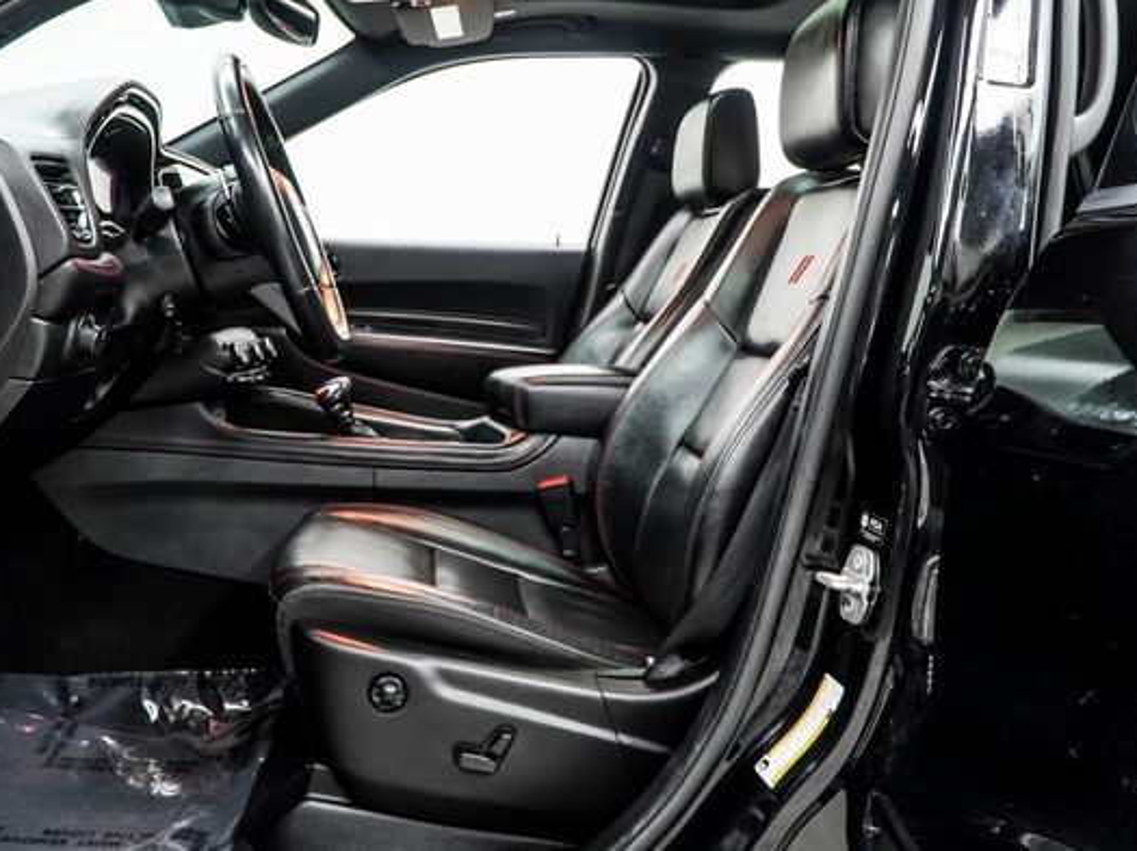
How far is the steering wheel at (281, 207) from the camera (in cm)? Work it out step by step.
Edges: (218, 61), (335, 359)
Real size ≈ 38.8 cm
Size in the image = √((335 − 218)² + (359 − 61)²) = 320 px
Focal length ≈ 1080 px
Depth = focal length × real size ÷ size in the image = 1080 × 38.8 ÷ 320 = 130.9 cm
